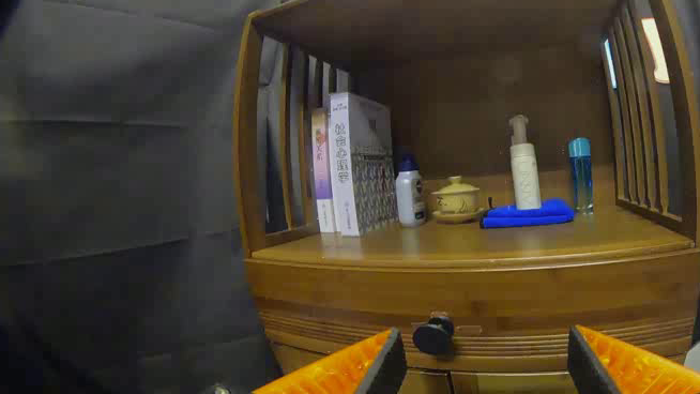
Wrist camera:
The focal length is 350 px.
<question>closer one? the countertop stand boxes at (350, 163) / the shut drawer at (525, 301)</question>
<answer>The shut drawer</answer>
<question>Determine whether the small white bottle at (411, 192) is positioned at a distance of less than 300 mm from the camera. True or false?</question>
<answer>False</answer>
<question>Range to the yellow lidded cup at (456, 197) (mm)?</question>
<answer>537 mm</answer>
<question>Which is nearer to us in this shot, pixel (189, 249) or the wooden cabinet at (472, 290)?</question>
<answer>The wooden cabinet at (472, 290)</answer>
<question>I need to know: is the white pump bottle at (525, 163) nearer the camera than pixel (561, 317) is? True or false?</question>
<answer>False</answer>
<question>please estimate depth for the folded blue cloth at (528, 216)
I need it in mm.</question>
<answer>448 mm</answer>
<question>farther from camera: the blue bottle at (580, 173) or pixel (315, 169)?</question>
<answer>Pixel (315, 169)</answer>
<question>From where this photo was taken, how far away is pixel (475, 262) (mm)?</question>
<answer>322 mm</answer>
